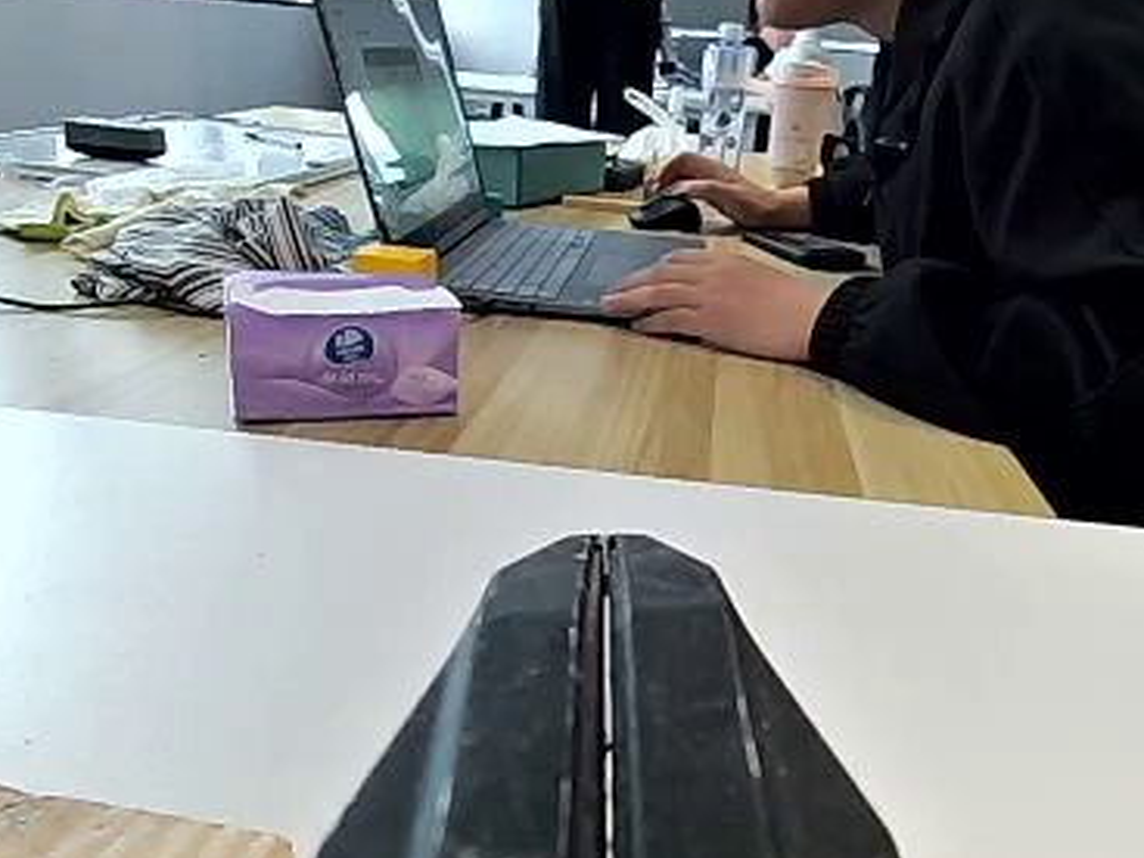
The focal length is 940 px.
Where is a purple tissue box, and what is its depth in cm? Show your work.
Position in the image: (318, 346)
Opposite edges: (228, 346), (458, 346)
Apparent span = 458 - 228 = 230 px
Physical span ≈ 12.2 cm
Depth = focal length * physical span / apparent span = 940 * 12.2 / 230 = 49.9 cm
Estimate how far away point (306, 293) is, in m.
0.53
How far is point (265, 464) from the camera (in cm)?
43.9
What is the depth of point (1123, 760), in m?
0.29
